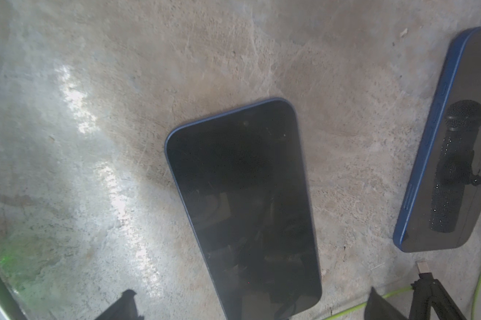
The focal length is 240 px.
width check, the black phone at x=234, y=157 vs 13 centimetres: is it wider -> no
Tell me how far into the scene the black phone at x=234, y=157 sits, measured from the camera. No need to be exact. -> 13 centimetres
